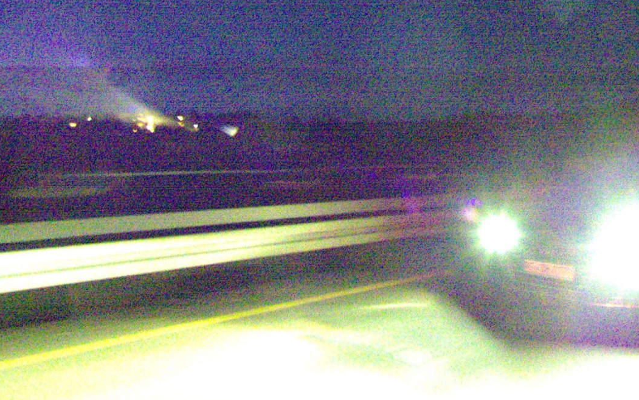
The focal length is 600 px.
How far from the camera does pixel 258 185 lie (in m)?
18.6

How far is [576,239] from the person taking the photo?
5.67 m

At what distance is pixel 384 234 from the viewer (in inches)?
308

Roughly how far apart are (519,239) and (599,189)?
1.70 metres

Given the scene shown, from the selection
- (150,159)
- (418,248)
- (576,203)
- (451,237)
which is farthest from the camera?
(150,159)

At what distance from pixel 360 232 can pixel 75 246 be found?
3421 millimetres

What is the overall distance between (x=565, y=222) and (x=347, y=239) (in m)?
2.52

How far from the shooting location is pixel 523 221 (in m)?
6.38

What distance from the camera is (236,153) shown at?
60.7 ft

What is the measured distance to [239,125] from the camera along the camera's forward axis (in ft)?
69.4

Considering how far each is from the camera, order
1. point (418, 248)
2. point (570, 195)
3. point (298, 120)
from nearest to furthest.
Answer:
point (570, 195)
point (418, 248)
point (298, 120)

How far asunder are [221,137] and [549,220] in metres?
12.8

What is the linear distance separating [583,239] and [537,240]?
0.59 metres

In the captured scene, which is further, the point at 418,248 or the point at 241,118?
the point at 241,118

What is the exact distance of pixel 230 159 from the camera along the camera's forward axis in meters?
18.3

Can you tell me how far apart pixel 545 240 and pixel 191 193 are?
559 inches

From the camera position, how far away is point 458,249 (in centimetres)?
958

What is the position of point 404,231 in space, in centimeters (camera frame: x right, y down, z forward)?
(112, 39, 810)

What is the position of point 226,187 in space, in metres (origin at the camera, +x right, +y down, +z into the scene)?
(-2.81, -0.39, 18.09)

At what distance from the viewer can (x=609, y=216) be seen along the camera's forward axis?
5815 millimetres

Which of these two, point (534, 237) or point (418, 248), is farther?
point (418, 248)

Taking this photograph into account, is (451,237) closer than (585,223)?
No

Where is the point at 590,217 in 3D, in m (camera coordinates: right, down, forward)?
(2.59, 0.15, 5.91)
